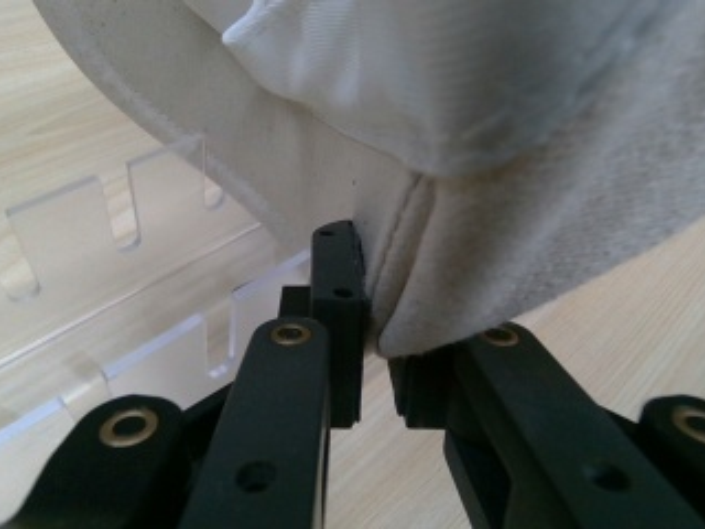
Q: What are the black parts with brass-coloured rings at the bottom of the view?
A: Gripper fingers and linkages
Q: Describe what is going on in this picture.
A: A black two-fingered gripper reaches up to the edge of a beige fabric item with a seam and a whitish inner cloth. Clear plastic pieces with slots cut into them are on the left, and a pale wood-look surface is below.
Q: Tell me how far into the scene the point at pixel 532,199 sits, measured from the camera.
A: The point at pixel 532,199 appears at a camera distance of 6.5 centimetres.
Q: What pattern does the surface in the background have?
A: Light wood grain
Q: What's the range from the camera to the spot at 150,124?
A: Looking through the camera, the spot at 150,124 is about 16.6 centimetres away.
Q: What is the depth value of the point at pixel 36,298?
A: The z-distance from the camera to the point at pixel 36,298 is 16.9 centimetres.
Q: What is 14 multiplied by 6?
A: 84
